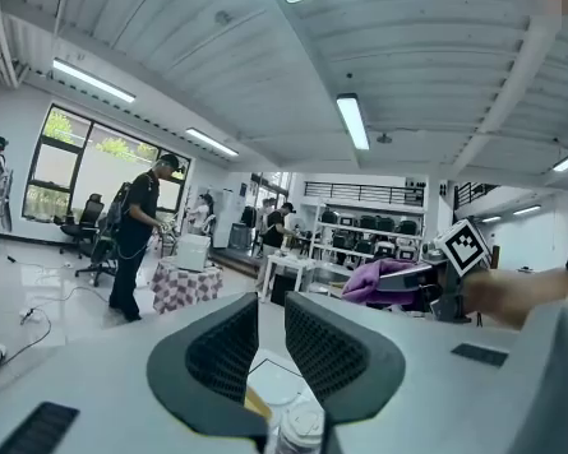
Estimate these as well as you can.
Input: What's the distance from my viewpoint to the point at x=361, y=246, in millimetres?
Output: Roughly 3689mm.
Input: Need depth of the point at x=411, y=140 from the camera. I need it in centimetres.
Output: About 286.5cm.
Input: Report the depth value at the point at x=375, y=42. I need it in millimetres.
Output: Estimated at 1216mm.
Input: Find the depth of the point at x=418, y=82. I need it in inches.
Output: The depth is 61.4in.
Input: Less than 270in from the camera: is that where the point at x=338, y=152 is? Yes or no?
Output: Yes
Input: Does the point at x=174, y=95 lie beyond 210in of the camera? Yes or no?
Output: No
